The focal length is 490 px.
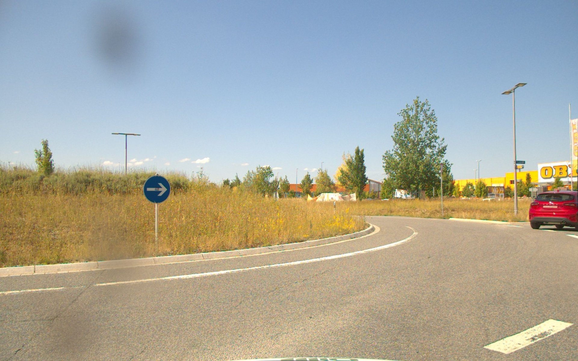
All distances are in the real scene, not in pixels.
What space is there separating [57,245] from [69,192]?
184 inches

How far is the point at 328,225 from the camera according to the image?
48.2 ft

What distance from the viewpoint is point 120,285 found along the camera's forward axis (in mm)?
7234

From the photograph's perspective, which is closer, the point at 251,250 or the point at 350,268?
the point at 350,268

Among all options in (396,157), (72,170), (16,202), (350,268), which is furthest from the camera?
(396,157)

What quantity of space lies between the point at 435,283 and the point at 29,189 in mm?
11648

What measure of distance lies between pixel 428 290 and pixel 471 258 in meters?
3.55

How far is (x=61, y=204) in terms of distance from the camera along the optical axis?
12.9 meters

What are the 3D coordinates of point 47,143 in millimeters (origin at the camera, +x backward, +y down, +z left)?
(-17922, -1187, 9083)

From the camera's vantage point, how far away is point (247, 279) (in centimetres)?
773

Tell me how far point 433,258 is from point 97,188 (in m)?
10.9

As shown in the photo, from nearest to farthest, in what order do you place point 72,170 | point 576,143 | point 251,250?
point 251,250 < point 72,170 < point 576,143

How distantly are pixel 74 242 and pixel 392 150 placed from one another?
4357 centimetres

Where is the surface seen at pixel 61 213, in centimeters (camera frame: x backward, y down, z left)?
(-1251, 89, 598)

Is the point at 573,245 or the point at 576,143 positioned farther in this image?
the point at 576,143

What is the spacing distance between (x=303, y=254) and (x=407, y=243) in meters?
3.49

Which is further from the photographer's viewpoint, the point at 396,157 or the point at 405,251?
the point at 396,157

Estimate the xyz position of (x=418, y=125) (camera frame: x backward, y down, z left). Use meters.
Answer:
(-48.68, -4.93, -12.52)

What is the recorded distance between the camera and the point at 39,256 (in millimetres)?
9816

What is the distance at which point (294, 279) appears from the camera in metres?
7.76

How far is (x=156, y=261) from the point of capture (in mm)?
9171

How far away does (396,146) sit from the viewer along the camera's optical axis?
2098 inches

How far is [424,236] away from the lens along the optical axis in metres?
14.6
